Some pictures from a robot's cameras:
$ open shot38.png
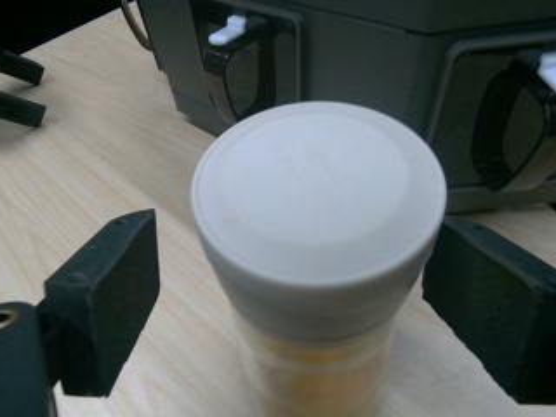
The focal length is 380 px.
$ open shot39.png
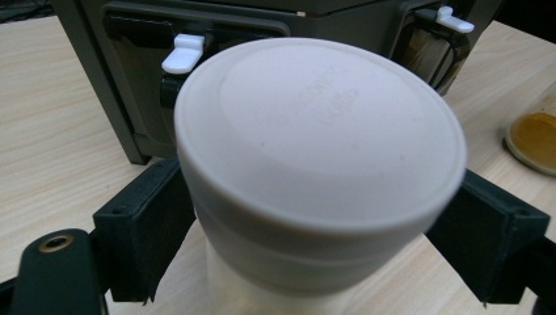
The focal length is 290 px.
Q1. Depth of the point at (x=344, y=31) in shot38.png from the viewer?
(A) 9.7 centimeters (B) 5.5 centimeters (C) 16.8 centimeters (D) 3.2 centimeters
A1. C

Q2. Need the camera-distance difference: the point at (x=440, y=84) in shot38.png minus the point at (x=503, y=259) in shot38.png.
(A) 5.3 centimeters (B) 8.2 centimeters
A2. B

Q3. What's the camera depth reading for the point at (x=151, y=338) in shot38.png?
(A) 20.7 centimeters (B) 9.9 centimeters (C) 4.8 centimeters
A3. A

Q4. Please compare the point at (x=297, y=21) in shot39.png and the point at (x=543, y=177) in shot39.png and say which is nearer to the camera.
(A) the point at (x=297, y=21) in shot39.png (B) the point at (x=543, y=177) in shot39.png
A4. A

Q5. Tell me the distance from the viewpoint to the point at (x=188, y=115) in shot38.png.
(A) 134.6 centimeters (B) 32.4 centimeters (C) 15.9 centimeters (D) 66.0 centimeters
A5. B

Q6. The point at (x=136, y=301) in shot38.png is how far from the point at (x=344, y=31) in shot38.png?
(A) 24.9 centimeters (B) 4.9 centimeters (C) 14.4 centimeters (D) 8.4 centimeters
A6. C

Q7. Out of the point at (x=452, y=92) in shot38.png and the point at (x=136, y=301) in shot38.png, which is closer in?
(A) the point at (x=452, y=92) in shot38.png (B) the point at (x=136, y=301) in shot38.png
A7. B

